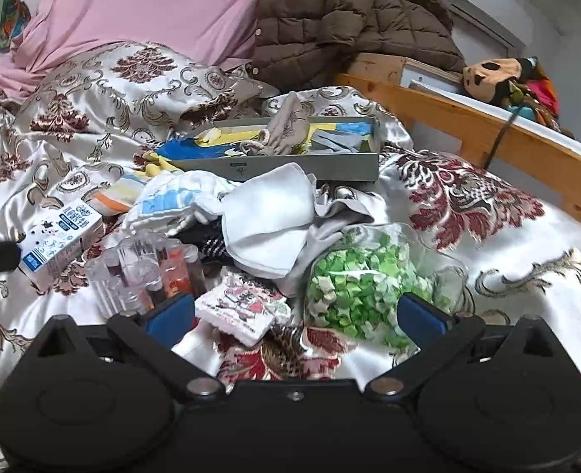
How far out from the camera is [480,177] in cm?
35.4

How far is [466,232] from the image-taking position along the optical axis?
1.089 feet

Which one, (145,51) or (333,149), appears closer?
(333,149)

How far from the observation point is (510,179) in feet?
1.216

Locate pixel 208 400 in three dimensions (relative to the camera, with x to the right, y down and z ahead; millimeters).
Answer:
(-16, 32, 54)

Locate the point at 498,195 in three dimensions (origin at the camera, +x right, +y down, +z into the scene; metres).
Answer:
(0.256, -0.048, 0.320)

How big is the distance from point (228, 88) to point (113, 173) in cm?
37.8

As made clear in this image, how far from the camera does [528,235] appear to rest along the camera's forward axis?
0.892 feet

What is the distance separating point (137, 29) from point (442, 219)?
1.112 m

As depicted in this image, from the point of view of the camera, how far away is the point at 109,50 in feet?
2.136

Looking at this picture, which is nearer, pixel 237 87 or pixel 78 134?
pixel 78 134

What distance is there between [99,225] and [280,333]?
0.816 feet

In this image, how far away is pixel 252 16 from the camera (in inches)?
38.62

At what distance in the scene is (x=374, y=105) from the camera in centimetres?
60.8

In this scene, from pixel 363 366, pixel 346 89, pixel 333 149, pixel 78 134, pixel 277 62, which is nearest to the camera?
pixel 363 366

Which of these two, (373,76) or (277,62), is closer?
(373,76)

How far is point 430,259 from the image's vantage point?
0.974 feet

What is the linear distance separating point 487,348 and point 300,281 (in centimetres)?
19.8

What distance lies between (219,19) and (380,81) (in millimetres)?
717

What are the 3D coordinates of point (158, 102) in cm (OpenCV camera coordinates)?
(-29.3, -29.3, 59.7)

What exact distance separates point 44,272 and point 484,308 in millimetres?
452

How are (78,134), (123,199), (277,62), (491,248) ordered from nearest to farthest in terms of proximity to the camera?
(491,248), (123,199), (78,134), (277,62)

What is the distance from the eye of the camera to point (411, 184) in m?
0.399
